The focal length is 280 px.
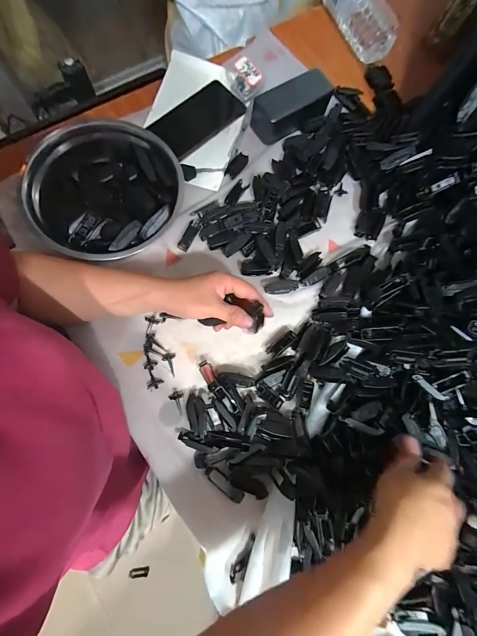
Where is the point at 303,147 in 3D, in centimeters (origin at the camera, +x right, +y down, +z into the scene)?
(10.3, -27.1, 44.7)

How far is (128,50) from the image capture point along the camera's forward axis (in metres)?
1.07

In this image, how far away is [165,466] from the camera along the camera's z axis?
14.03 inches

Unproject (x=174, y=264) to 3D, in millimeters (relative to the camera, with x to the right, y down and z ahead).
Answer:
(-94, -79, 417)

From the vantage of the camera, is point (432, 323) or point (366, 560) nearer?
point (366, 560)

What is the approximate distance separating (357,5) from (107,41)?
1066mm

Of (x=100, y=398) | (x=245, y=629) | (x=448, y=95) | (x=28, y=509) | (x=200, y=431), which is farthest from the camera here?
(x=448, y=95)

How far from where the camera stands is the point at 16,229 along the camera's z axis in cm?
43.5

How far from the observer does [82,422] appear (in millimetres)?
264

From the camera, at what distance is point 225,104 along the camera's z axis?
45.9 cm

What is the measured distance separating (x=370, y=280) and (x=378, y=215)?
109 mm

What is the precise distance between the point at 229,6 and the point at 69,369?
43.45 inches

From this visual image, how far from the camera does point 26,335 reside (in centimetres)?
24.3

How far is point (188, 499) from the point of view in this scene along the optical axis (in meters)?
0.35

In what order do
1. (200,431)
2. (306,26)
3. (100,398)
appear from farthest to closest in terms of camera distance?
(306,26) → (200,431) → (100,398)

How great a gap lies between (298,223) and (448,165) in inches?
9.12

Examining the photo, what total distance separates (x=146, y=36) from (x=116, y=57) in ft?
0.73

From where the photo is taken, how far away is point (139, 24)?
949mm

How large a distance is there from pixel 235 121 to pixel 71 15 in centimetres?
116.8

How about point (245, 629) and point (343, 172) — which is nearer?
point (245, 629)

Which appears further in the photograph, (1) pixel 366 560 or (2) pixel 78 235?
(2) pixel 78 235

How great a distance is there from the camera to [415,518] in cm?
24.5

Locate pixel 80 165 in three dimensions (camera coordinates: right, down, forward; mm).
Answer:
(-224, -217, 401)
